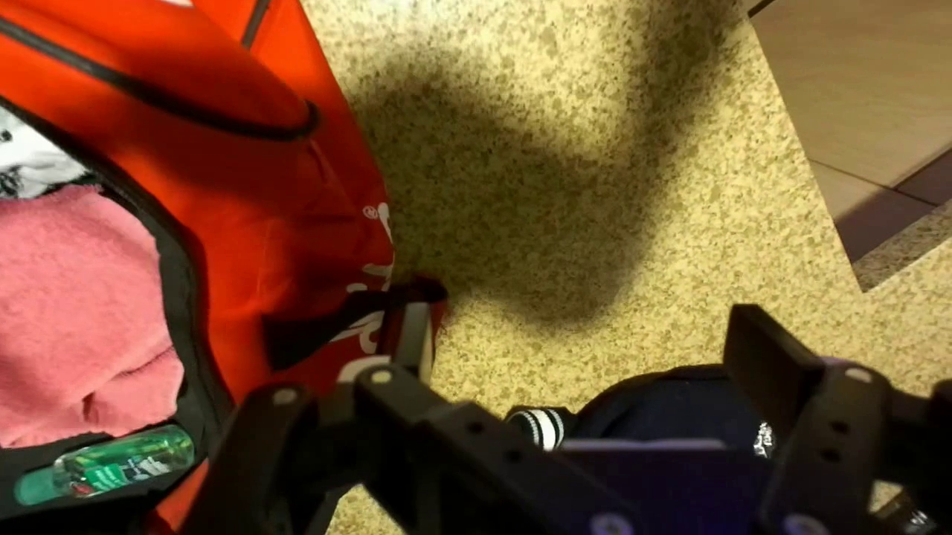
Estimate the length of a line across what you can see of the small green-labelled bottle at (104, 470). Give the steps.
Physical span ≈ 3.5 cm
Opposite edges: (97, 444), (110, 490)
Span in pixels = sqrt((110 - 97)^2 + (490 - 444)^2) = 48 px
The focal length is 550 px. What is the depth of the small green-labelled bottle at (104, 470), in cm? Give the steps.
Distance = focal length * physical span / span in pixels = 550 * 3.5 / 48 = 40.1 cm
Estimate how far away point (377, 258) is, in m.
0.30
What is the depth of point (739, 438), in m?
0.48
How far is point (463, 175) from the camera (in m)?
0.37
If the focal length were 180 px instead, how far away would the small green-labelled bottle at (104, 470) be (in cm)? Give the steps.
Distance = focal length * physical span / span in pixels = 180 * 3.5 / 48 = 13.1 cm
